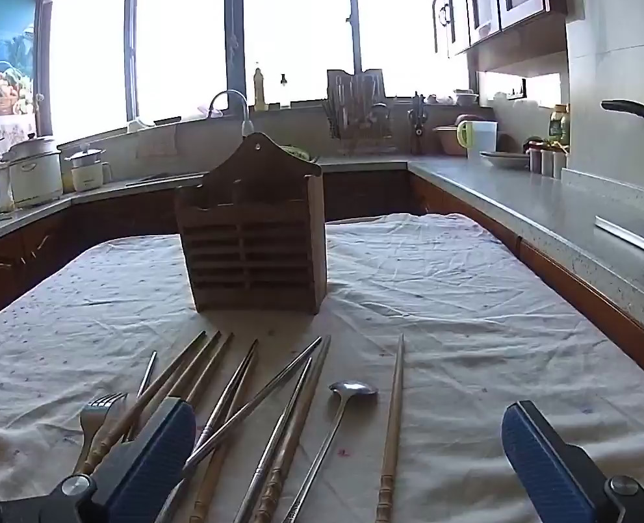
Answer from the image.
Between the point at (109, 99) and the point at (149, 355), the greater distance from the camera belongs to the point at (109, 99).
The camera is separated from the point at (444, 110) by 1743 mm.
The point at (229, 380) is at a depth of 284 mm.
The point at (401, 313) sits 361 mm from the camera.
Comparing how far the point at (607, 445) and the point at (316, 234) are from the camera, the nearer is the point at (607, 445).
